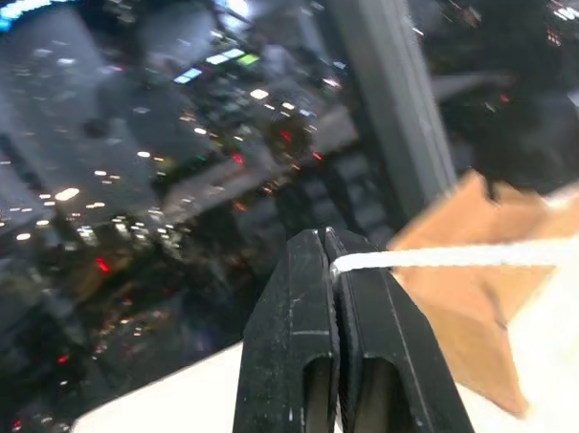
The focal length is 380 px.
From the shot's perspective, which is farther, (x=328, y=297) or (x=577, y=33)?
(x=577, y=33)

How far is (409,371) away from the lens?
59 mm

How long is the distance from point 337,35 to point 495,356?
0.784 meters

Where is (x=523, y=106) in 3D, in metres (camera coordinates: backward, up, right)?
(-0.903, 0.266, 0.562)

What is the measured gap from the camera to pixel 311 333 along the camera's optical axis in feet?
0.206

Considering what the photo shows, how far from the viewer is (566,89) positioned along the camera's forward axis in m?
0.905

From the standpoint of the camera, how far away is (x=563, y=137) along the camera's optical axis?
93.2 centimetres

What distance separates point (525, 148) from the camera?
3.046 feet

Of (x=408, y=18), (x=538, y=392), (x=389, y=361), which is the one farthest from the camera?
(x=408, y=18)

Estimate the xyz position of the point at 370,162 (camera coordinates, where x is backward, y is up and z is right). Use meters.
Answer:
(-0.959, 0.136, 0.206)

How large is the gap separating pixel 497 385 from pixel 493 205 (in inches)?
6.49

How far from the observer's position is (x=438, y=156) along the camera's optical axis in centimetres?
90.0

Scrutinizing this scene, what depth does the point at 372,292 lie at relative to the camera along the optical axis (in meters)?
0.071

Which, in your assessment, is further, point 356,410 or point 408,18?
point 408,18

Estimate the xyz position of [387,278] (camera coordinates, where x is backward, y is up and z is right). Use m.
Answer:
(-0.075, -0.012, 0.019)

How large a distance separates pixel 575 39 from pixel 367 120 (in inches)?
20.29

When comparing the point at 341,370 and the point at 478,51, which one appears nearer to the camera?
the point at 341,370

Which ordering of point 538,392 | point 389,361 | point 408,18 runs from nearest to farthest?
1. point 389,361
2. point 538,392
3. point 408,18

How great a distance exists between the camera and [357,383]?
0.063 m

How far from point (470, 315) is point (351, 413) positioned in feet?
0.830

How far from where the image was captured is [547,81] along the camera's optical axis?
2.941ft

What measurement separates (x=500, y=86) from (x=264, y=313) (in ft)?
3.315

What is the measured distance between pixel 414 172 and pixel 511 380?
0.721m
